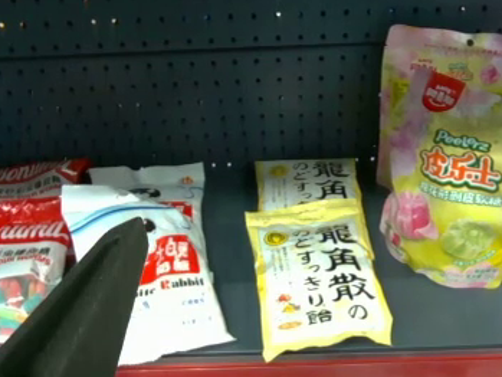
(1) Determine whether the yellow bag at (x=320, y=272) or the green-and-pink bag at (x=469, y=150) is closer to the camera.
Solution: The nearer one is the green-and-pink bag.
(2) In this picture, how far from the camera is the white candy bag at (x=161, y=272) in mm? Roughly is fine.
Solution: Roughly 432mm.
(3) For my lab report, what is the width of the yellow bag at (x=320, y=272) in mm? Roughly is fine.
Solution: That'd be about 113mm.
